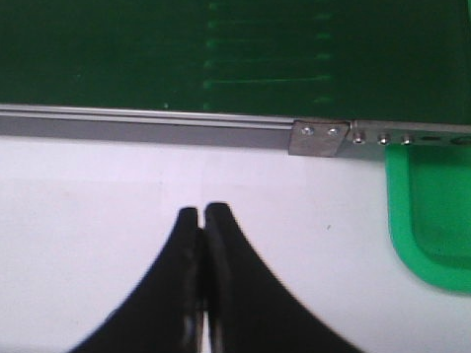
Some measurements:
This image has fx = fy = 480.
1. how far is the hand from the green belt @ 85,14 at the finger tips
25.6 centimetres
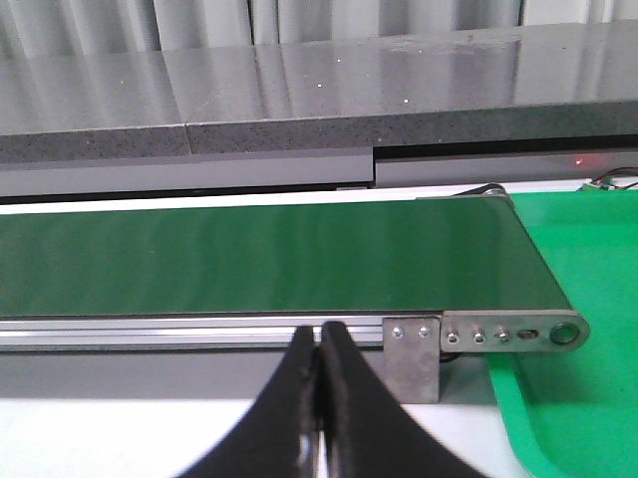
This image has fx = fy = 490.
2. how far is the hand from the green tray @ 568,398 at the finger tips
25.6 centimetres
